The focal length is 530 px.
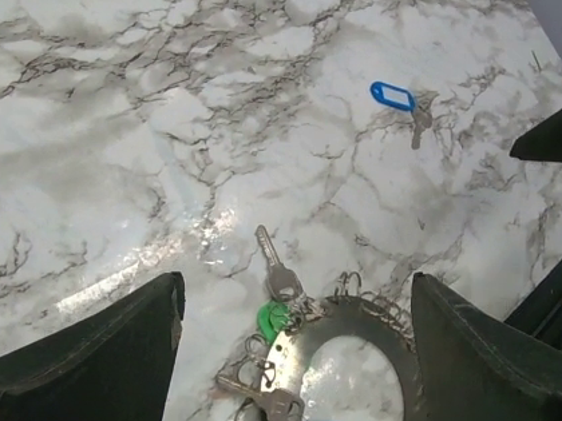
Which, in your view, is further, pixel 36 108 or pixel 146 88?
pixel 146 88

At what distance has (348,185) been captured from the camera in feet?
1.321

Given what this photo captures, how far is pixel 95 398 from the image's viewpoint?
0.095m

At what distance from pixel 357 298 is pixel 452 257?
0.118 meters

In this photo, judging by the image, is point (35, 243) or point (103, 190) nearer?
point (35, 243)

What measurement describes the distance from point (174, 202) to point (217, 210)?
2.8 cm

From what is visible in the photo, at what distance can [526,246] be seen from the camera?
0.492m

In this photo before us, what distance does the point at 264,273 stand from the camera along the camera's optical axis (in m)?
0.338

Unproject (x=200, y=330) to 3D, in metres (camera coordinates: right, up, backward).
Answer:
(-0.046, -0.069, -0.304)

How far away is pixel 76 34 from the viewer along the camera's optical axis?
335mm

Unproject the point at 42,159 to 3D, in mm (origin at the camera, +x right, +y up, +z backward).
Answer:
(-130, 28, -296)

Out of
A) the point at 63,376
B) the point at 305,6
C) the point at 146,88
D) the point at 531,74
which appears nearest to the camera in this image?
the point at 63,376

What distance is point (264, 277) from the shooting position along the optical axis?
0.337 meters

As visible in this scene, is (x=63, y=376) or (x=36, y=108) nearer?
(x=63, y=376)

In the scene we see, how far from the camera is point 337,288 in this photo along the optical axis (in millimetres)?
362

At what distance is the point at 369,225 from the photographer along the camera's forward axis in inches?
15.71

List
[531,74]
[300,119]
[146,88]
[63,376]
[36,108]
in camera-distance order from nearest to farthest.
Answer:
[63,376], [36,108], [146,88], [300,119], [531,74]

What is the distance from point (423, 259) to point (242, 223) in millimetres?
159

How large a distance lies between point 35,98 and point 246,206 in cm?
13.9

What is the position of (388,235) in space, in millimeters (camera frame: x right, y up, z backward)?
(84, -20, -405)

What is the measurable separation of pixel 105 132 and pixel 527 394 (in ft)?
0.970

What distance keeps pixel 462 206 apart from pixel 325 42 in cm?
18.9

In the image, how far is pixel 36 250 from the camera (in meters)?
0.278
